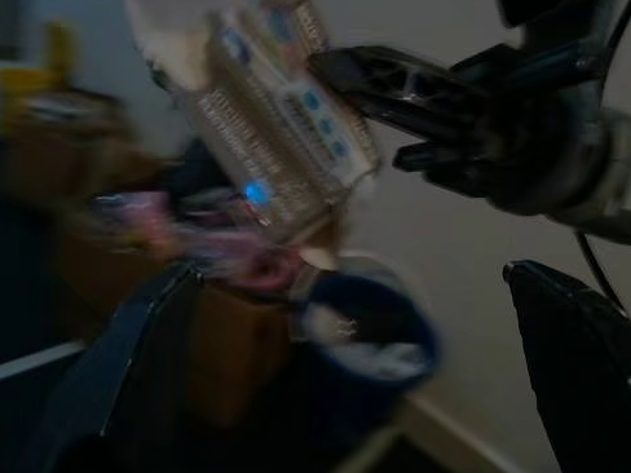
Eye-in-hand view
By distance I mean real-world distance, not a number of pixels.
spatial distance the spot at pixel (257, 272) to the spot at pixel (601, 111)	807 mm
depth at the spot at pixel (601, 56)	179 mm
distance from camera to the spot at pixel (579, 140)	198 mm
